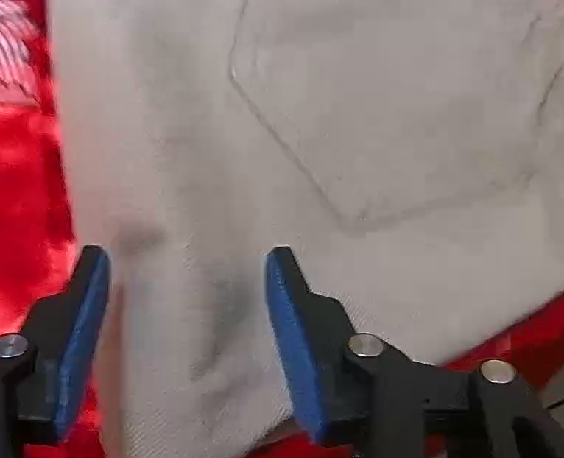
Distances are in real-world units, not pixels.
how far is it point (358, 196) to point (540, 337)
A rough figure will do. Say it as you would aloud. one hundred sixteen millimetres
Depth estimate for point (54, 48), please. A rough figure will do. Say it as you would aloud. one hundred sixty-two millimetres
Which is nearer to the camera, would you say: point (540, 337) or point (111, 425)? point (111, 425)
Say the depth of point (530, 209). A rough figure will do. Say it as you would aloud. one hundred eighty-one millimetres
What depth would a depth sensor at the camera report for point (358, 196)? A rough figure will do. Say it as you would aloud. one hundred sixty-four millimetres
